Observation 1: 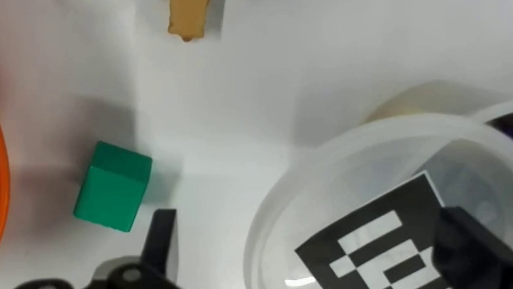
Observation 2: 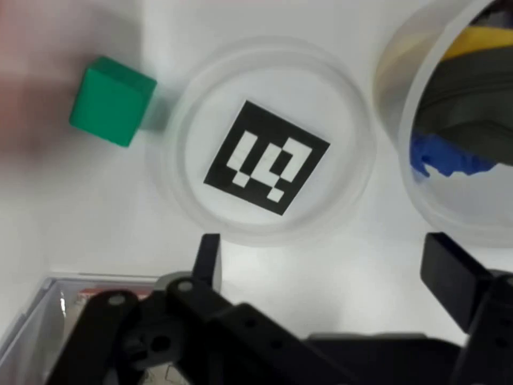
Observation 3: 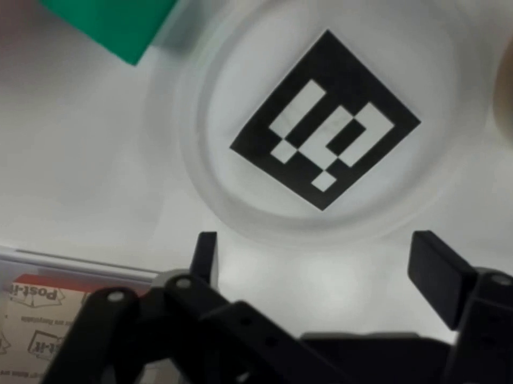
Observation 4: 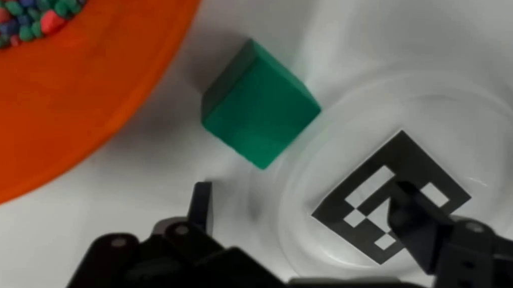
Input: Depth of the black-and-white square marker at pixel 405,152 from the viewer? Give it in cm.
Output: 16.7 cm
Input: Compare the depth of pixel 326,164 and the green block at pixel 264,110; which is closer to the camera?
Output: the green block at pixel 264,110
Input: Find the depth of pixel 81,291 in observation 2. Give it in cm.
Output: 25.1 cm
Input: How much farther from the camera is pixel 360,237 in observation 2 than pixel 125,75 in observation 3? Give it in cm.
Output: 12.1 cm
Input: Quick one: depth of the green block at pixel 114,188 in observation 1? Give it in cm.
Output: 22.0 cm
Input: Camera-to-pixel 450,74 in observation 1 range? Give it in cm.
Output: 25.0 cm
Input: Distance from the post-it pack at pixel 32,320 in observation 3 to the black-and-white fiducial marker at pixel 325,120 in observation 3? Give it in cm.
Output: 14.9 cm
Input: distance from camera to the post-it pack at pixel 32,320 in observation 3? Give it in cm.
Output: 16.4 cm
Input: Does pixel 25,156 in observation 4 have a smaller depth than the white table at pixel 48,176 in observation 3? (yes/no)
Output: yes
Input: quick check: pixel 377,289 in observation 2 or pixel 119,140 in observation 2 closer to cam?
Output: pixel 119,140 in observation 2
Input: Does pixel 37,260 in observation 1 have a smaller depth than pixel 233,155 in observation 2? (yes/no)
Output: no
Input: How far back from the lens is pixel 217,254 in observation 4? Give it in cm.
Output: 9.8 cm
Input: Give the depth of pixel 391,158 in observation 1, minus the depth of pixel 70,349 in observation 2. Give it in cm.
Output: 9.6 cm
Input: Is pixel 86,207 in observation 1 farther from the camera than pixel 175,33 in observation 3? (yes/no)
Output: yes
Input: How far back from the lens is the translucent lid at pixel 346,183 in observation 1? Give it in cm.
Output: 18.7 cm
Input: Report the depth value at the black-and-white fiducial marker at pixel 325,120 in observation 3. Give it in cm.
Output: 15.5 cm
